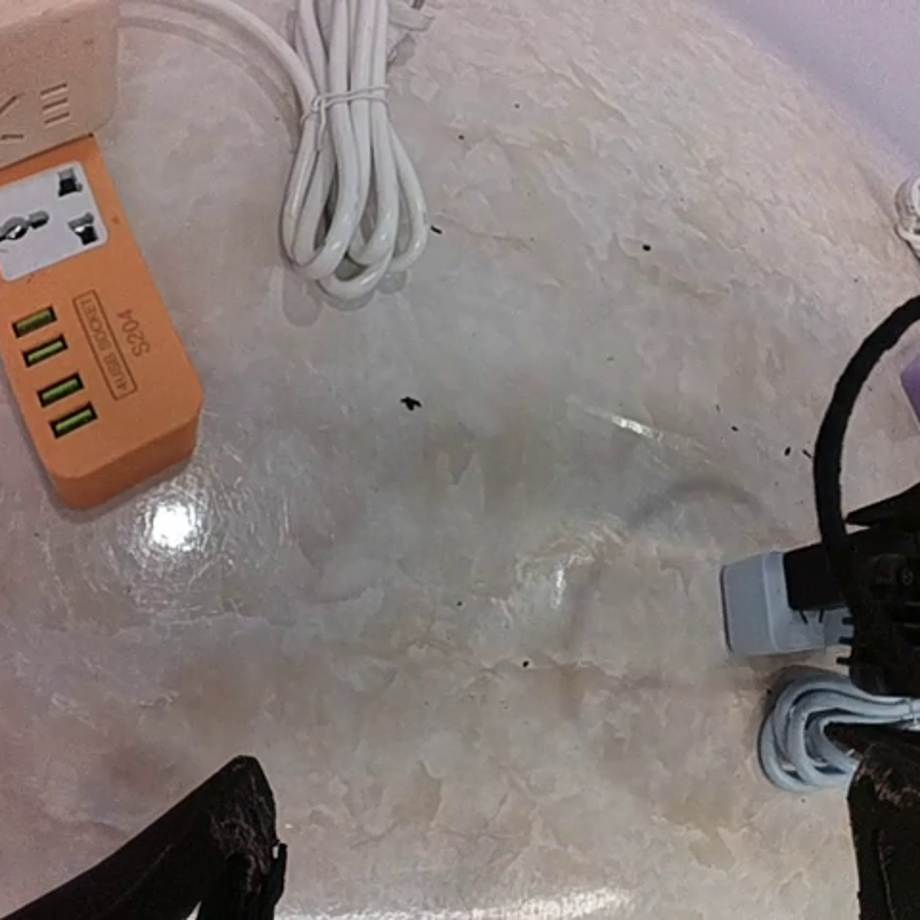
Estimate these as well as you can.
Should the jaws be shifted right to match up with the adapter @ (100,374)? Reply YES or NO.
NO

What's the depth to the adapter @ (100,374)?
15.0 centimetres

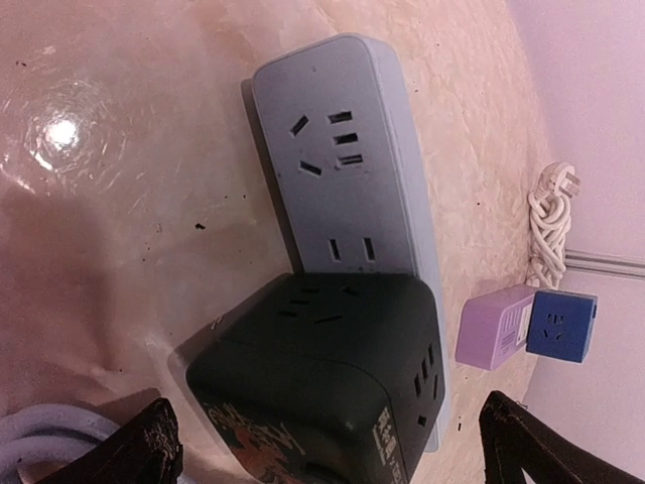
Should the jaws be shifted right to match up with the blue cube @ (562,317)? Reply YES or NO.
YES

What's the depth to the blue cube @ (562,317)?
26.5 centimetres

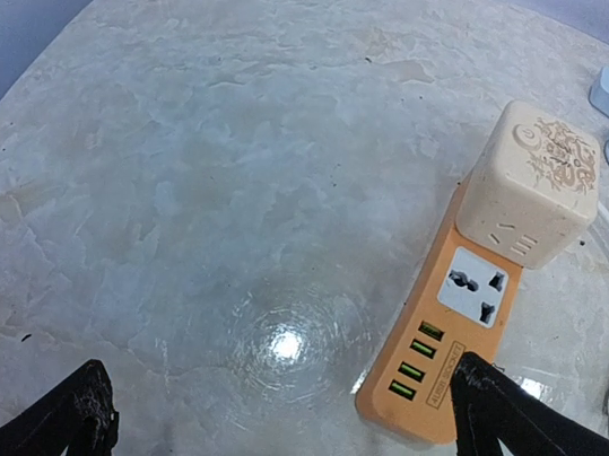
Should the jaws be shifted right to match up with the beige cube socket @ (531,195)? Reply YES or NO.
YES

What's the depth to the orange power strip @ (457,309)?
17.4 centimetres

